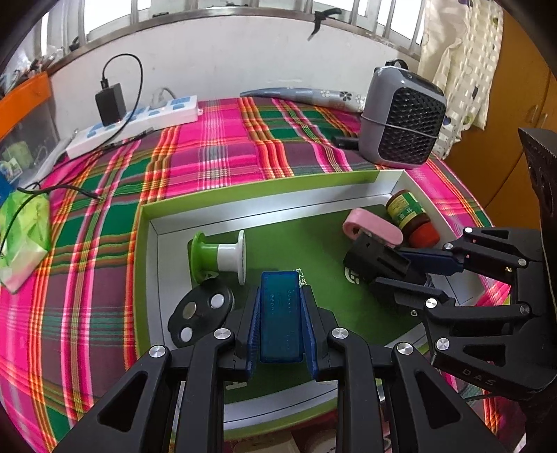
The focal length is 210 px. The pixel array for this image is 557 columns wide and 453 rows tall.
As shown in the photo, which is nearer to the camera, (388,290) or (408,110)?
(388,290)

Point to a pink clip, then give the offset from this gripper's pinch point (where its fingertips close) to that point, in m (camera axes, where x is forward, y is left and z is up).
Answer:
(372,229), offset (0.018, -0.071, 0.040)

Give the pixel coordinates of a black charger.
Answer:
(111, 104)

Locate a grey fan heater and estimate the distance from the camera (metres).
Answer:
(403, 122), 0.188 metres

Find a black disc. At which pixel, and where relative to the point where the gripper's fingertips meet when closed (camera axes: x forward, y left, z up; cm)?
(202, 313), offset (-2.5, 4.1, -0.7)

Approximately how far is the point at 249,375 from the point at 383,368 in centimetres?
4.9

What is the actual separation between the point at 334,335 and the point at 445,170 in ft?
1.262

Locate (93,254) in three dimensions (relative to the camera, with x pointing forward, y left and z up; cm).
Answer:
(13.6, 16.1, -1.5)

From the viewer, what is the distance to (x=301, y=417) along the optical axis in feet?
0.227

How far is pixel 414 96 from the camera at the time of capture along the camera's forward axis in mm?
159

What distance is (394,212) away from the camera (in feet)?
0.560

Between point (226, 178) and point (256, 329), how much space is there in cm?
15.4

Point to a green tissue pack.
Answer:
(24, 237)

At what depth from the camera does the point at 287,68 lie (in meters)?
0.422

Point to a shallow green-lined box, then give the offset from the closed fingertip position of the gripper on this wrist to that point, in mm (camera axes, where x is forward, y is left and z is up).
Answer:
(243, 206), offset (29, 26, 58)

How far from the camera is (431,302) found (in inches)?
3.63

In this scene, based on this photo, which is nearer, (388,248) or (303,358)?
(303,358)

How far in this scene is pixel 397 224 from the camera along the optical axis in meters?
0.171

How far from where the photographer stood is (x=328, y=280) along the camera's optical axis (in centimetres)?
14.6

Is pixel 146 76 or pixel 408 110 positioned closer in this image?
pixel 408 110

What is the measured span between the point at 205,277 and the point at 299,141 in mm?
196

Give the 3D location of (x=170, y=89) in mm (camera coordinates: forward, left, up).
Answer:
(368, 251, 346)

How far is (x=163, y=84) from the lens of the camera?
0.351m
